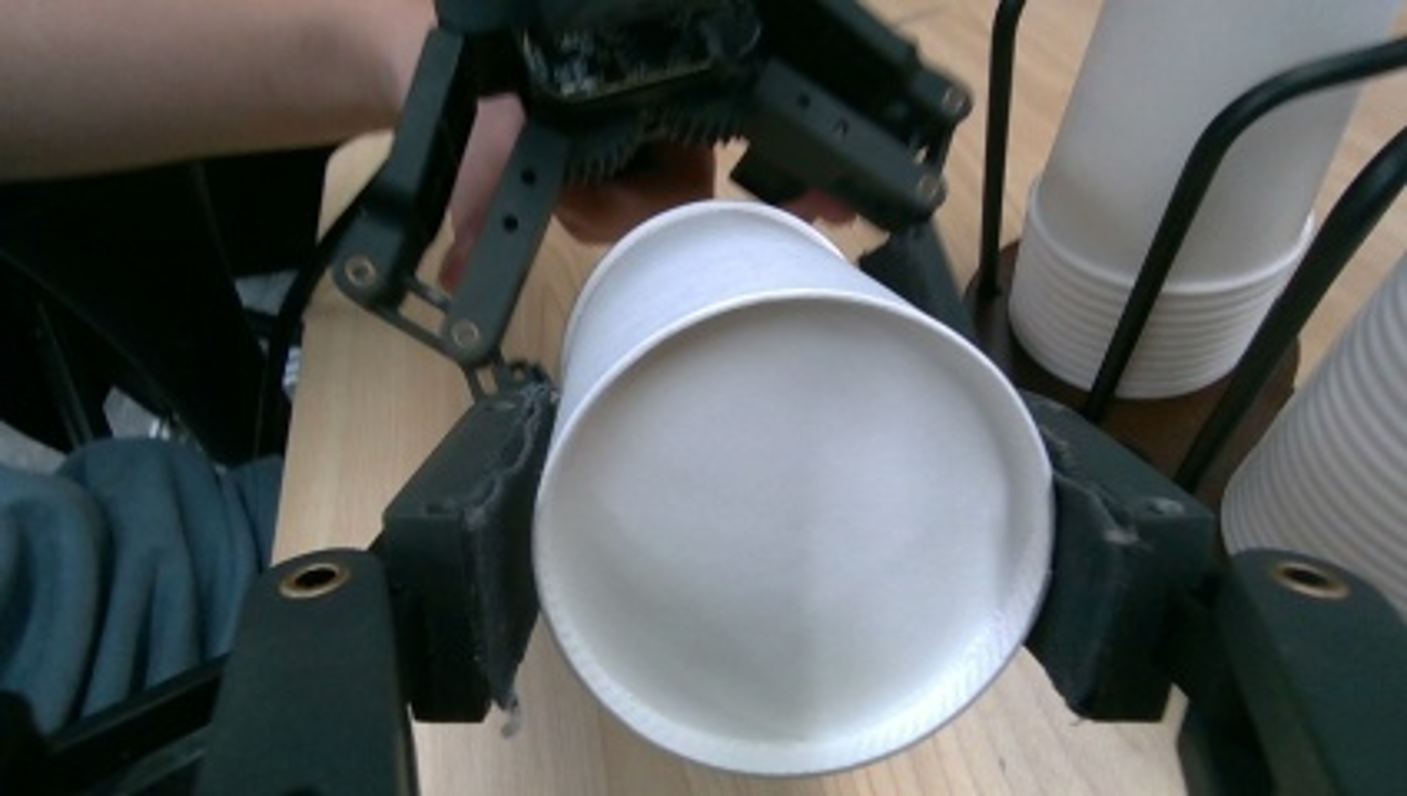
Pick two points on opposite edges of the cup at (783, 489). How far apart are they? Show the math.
Physical size ≈ 5.3 cm
Edge pixels: (618, 715), (916, 309)
Size in the image = √((916 - 618)² + (715 - 309)²) = 504 px
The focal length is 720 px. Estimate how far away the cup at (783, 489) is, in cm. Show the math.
Distance from the camera = focal length · physical size / size in the image = 720 · 5.3 / 504 = 7.6 cm
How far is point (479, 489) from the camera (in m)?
0.072
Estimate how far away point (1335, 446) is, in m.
0.158
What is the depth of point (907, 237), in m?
0.161
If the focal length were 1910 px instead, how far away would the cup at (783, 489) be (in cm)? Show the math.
Distance from the camera = focal length · physical size / size in the image = 1910 · 5.3 / 504 = 20.1 cm
